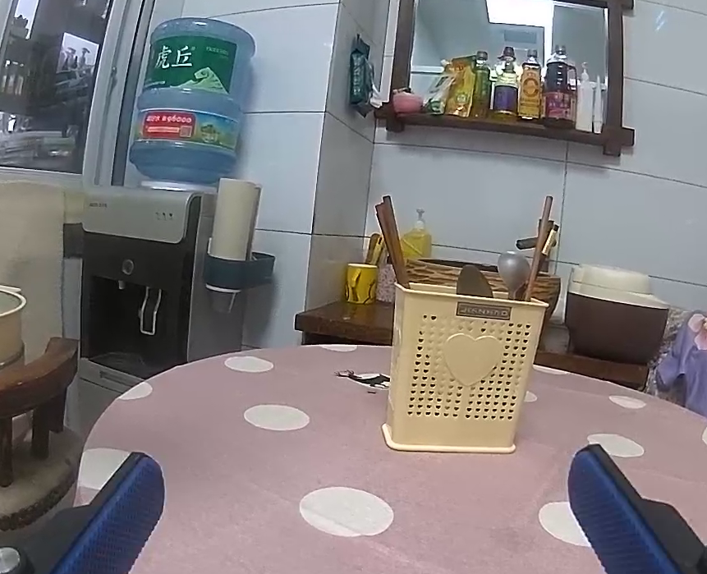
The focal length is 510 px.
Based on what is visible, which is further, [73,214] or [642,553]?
[73,214]

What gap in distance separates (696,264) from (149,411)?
4.892ft

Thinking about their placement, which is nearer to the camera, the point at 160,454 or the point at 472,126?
the point at 160,454

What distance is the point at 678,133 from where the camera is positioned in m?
1.25

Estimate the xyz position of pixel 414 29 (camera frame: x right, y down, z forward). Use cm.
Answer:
(19.1, -83.4, 146.8)

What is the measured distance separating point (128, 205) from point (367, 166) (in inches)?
29.87

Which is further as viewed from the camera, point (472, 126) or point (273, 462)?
point (472, 126)

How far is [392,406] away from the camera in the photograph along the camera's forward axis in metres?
0.48

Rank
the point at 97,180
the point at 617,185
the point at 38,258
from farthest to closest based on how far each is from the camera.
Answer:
the point at 617,185 > the point at 97,180 > the point at 38,258

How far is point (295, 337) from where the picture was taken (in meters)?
1.24

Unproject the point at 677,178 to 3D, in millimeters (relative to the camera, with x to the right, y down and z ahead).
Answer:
(970, -338, 1268)

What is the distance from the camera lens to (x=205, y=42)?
39.58 inches

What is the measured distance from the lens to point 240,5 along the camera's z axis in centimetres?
122.3

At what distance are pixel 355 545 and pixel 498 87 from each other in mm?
1342

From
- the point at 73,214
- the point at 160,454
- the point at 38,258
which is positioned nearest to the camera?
the point at 160,454

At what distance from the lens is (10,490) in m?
0.45

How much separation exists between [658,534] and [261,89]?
1.31m

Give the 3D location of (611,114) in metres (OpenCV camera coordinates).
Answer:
(0.755, -0.517, 1.287)

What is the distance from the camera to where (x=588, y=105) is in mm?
1266

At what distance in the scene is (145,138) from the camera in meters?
1.04

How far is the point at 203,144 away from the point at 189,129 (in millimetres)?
49

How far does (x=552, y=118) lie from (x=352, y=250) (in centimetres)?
69.3

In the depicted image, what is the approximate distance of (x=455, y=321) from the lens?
0.45 metres
